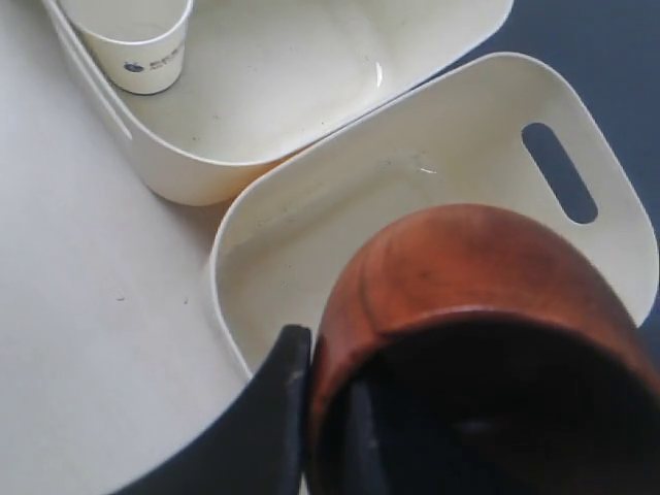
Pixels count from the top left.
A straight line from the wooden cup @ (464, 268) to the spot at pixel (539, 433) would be 57mm long.
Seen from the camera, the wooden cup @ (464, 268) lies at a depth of 92mm.
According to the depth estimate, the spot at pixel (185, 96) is 363mm from the camera.
